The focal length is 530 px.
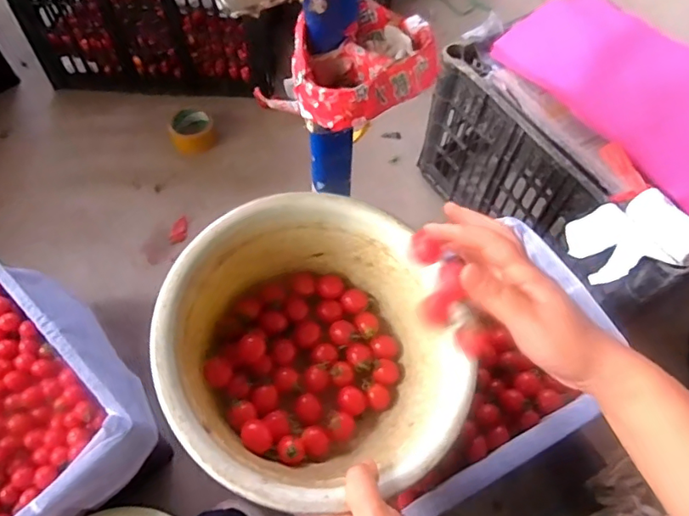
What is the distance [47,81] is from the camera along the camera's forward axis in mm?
1099

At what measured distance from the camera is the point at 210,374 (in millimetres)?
467

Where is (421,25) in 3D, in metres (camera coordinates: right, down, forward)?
(0.078, -0.236, 0.529)

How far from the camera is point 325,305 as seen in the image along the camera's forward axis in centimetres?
52.8

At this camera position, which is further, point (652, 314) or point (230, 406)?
point (652, 314)

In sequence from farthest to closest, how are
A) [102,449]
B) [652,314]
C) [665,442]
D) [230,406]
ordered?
[652,314]
[102,449]
[230,406]
[665,442]

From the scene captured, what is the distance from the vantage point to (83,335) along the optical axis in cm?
69.4

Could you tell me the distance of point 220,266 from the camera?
47.3 cm

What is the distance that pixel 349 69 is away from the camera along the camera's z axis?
0.543m

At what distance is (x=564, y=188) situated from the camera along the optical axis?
0.734 meters

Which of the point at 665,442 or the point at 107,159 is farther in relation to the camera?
the point at 107,159

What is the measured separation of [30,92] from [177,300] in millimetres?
926

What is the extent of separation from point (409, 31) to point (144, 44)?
0.710 metres

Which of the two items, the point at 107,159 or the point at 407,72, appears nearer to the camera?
the point at 407,72

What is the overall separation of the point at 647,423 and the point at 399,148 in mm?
832

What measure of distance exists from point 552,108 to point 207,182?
610mm

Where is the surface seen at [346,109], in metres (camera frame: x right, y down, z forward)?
(0.002, -0.140, 0.494)

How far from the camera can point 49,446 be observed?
629 millimetres

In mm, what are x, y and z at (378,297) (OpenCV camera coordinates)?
(35, 41, 539)

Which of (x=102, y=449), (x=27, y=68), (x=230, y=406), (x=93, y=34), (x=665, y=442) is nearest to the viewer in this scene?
(x=665, y=442)

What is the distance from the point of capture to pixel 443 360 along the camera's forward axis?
1.489ft

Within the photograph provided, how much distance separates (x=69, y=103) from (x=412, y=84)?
0.869m
